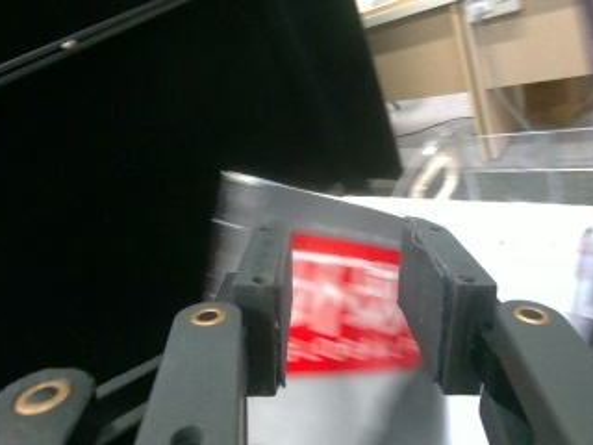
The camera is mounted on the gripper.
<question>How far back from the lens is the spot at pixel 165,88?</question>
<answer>Around 48.7 inches.</answer>
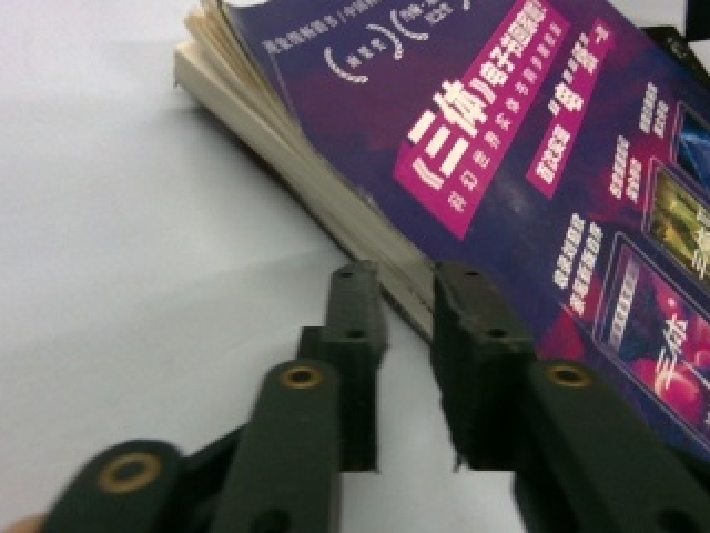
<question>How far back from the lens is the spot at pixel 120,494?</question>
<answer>Around 2.1 inches.</answer>
